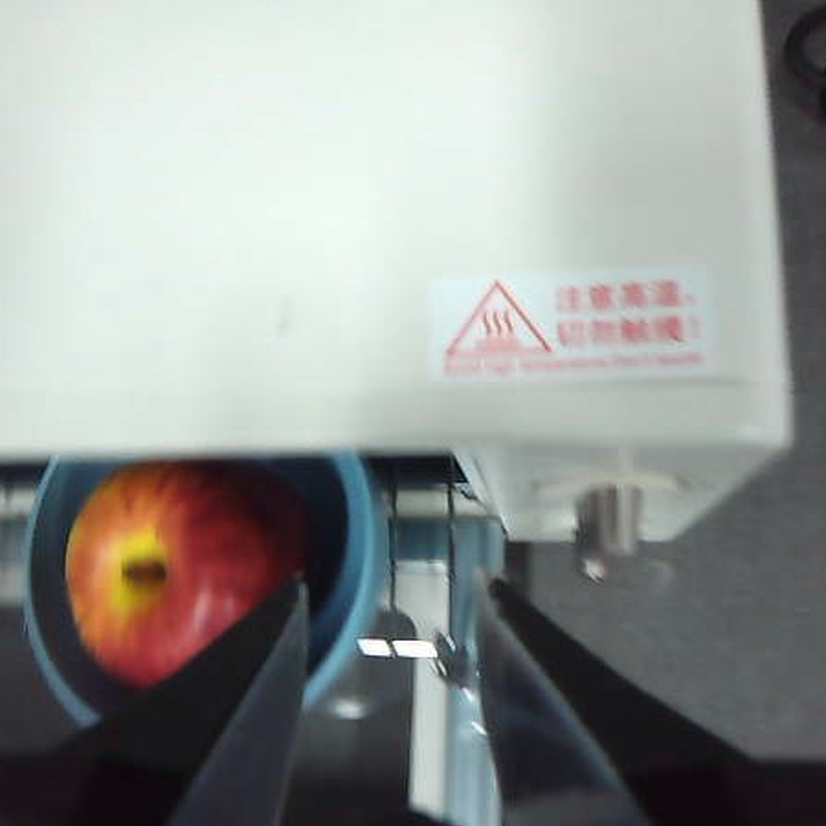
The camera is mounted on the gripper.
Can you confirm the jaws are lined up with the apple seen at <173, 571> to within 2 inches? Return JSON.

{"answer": false}

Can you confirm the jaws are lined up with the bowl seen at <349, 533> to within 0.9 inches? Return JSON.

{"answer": false}

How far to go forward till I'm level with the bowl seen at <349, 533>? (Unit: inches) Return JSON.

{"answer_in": 4.3}

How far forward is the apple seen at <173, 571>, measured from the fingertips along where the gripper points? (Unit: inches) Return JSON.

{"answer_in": 3.8}

